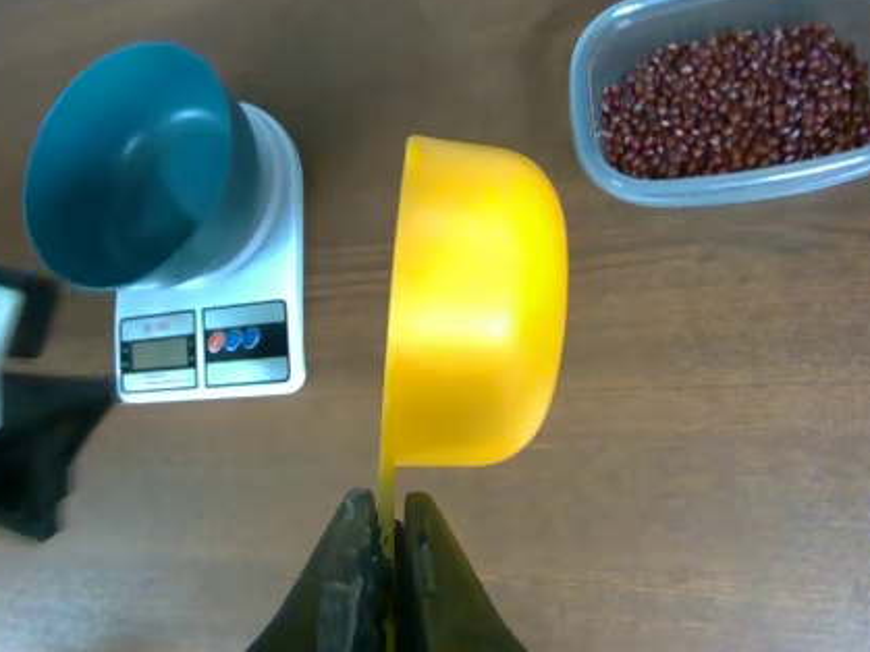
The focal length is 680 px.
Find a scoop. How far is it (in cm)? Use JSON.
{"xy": [478, 295], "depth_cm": 9.9}
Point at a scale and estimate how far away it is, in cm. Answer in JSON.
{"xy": [210, 337], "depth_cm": 47.5}
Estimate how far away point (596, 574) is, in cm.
37.2
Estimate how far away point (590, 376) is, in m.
0.40
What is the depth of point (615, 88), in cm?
39.0
